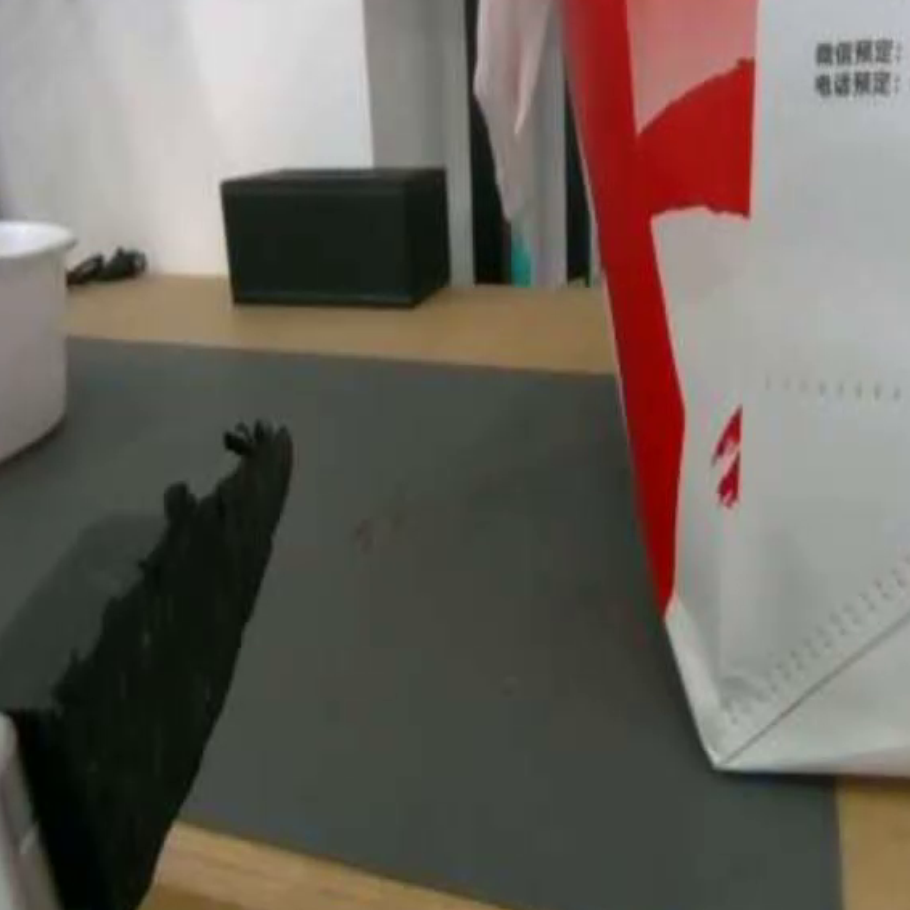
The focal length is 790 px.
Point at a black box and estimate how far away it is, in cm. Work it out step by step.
Pixel: (317, 235)
Edges: (227, 237), (447, 237)
Apparent size = 447 - 227 = 220 px
Physical size ≈ 22.4 cm
Distance = focal length · physical size / apparent size = 790 · 22.4 / 220 = 80.4 cm
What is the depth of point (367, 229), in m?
0.770
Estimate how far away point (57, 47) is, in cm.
93.9
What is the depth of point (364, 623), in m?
0.361
